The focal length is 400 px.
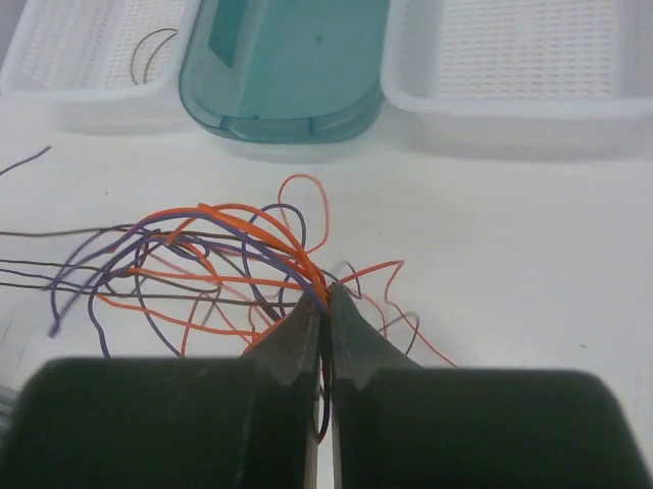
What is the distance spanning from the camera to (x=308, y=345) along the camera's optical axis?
3.48 inches

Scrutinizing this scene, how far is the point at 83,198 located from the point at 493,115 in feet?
1.745

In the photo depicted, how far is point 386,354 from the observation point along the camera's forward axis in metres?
0.083

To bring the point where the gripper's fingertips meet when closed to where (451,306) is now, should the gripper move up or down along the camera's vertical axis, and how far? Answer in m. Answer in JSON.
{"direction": "down", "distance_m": 0.047}

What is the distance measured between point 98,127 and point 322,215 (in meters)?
0.385

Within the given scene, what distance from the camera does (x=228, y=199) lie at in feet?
1.643

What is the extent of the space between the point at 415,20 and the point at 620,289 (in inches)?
13.11

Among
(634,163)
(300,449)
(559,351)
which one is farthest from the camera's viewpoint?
(634,163)

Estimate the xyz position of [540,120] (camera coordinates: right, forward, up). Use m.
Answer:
(0.192, 0.368, 0.111)

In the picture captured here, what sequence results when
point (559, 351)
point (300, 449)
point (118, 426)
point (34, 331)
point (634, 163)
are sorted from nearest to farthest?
point (118, 426), point (300, 449), point (559, 351), point (634, 163), point (34, 331)

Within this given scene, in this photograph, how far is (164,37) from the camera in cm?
60.6

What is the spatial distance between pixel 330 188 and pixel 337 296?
1.165 feet

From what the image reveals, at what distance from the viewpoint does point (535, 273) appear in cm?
39.1

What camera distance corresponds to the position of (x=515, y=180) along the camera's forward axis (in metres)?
0.422

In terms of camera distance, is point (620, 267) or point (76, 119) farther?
point (76, 119)

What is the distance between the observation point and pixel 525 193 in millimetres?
416

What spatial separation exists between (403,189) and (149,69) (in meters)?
0.426

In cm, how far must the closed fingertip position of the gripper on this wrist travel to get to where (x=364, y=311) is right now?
28.1

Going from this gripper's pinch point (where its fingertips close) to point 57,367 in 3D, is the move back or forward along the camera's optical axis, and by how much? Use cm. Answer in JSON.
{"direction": "back", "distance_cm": 11.5}

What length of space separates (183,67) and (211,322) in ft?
0.953

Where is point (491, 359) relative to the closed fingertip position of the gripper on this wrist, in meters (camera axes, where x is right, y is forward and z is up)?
(0.154, 0.230, -0.094)

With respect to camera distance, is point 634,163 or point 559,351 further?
point 634,163

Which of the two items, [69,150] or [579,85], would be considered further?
[69,150]

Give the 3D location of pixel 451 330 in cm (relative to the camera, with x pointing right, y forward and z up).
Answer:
(12.0, 39.6, -8.8)

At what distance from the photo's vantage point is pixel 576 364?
35.7 centimetres

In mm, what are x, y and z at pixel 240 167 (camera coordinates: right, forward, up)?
(-114, 510, 95)

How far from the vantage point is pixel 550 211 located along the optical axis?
0.405 metres
